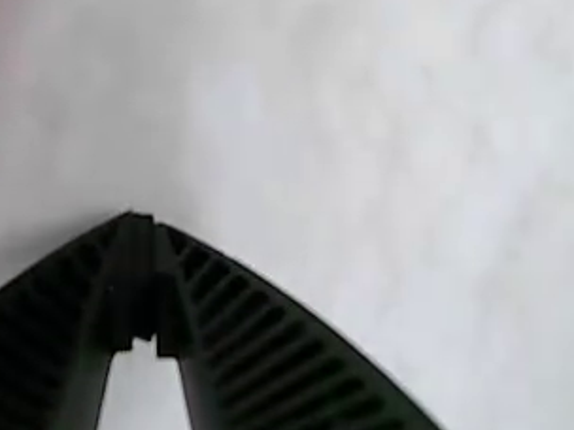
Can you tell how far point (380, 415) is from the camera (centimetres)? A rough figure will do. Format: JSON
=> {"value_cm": 9}
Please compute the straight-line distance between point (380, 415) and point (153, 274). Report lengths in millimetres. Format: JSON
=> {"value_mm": 38}
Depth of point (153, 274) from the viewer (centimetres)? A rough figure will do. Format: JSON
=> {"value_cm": 12}
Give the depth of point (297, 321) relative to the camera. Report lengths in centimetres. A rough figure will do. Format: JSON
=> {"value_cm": 11}
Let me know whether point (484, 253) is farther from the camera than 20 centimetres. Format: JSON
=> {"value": false}
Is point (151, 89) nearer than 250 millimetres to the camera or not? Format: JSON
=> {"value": true}
